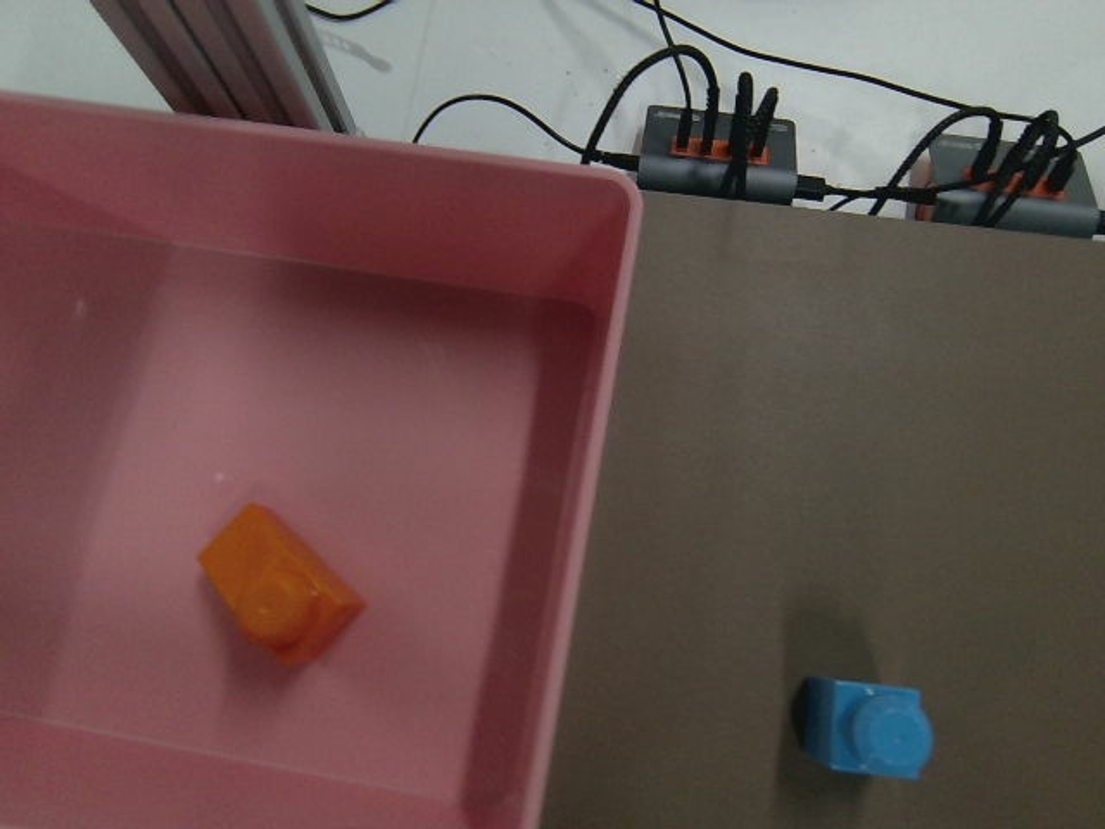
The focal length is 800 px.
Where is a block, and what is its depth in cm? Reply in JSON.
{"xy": [289, 603], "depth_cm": 30.3}
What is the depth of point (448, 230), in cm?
32.9
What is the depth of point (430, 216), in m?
0.321
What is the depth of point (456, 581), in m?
0.341
